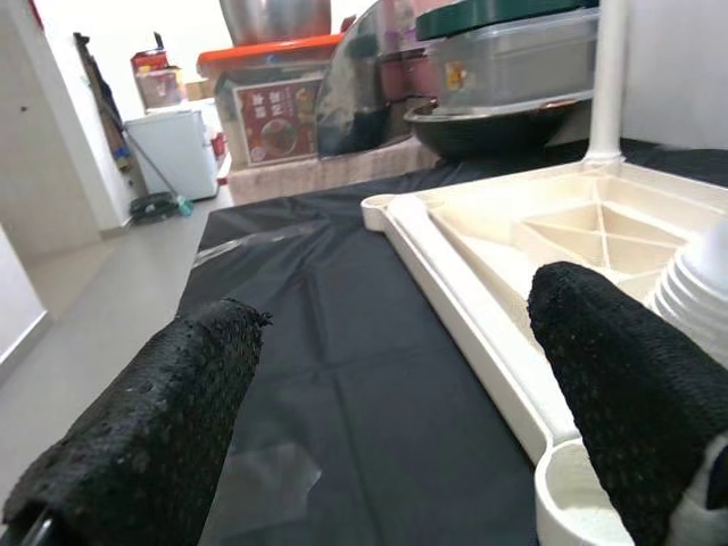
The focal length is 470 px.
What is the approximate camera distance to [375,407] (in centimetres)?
31.2

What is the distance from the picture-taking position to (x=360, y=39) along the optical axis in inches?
42.71

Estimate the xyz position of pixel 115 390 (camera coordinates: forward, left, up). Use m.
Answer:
(0.064, 0.035, -0.016)

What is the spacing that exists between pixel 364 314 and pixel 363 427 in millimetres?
141

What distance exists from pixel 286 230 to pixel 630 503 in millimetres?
621

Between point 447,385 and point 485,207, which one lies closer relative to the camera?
point 447,385

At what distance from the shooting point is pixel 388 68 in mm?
1145

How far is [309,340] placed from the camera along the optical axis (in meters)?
0.395

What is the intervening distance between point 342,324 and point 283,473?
161 mm

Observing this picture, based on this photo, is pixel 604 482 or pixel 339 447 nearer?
pixel 604 482

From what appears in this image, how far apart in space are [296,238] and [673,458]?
589 mm

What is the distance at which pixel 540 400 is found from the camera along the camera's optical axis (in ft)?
0.852

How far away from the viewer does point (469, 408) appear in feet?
0.984

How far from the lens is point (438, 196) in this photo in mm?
602

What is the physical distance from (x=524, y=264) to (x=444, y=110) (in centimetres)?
63.9

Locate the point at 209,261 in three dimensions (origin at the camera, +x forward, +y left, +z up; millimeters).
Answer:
(592, 201, 15)

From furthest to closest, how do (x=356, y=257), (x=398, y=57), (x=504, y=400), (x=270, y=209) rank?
1. (x=398, y=57)
2. (x=270, y=209)
3. (x=356, y=257)
4. (x=504, y=400)

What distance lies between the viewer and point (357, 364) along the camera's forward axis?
358 millimetres

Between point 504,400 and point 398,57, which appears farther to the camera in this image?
point 398,57

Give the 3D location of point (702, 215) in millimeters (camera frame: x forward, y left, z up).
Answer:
(464, -334, 58)

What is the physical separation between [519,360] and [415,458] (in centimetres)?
8.8

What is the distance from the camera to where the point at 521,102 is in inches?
32.39

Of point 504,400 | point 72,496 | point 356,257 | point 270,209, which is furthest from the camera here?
point 270,209
